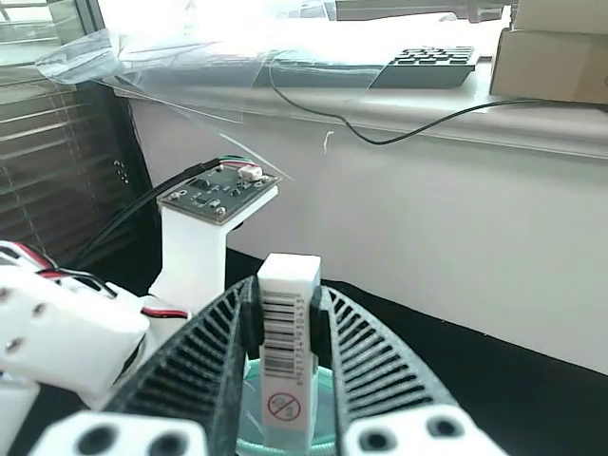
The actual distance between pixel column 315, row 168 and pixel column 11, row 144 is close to 423mm.
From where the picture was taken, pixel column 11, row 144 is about 588mm away.
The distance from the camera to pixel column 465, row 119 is 368mm.
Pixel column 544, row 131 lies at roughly 340mm from the camera.
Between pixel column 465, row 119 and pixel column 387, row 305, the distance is 289mm.
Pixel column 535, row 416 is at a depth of 423mm.
